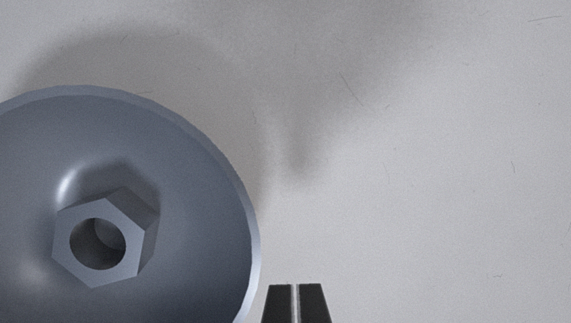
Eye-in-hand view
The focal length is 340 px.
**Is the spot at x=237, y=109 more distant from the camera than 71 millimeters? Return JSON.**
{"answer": true}

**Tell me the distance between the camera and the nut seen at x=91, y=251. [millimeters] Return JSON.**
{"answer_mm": 136}

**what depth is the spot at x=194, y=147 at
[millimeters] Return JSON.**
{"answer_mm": 125}

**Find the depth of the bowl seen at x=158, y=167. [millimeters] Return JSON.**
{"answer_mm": 138}

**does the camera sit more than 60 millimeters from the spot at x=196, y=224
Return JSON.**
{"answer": true}

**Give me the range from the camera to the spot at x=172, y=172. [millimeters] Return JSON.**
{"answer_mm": 139}

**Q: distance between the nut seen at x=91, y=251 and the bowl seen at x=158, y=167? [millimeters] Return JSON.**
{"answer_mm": 42}

